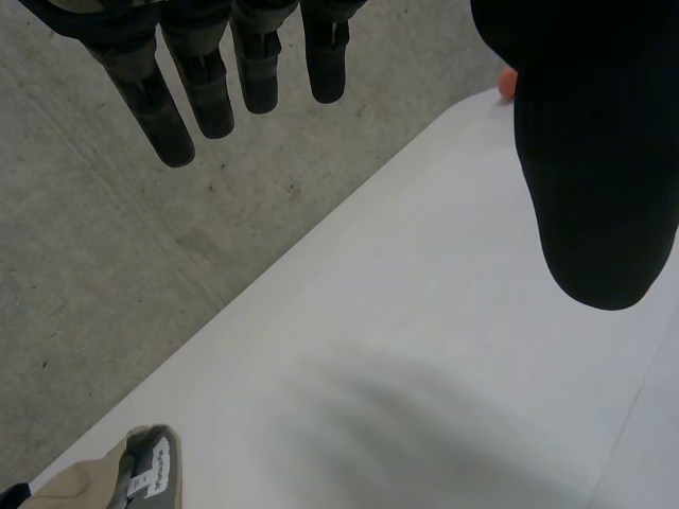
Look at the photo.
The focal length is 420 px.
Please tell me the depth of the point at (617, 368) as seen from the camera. About 7.9 inches from the camera.
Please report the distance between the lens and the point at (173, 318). Looks like 23.5 inches.
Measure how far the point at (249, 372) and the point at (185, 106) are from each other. Around 15.9 inches.
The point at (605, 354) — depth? I'd say 8.3 inches.
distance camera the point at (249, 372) Looks like 16.1 inches.
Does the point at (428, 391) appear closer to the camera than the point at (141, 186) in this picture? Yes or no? yes
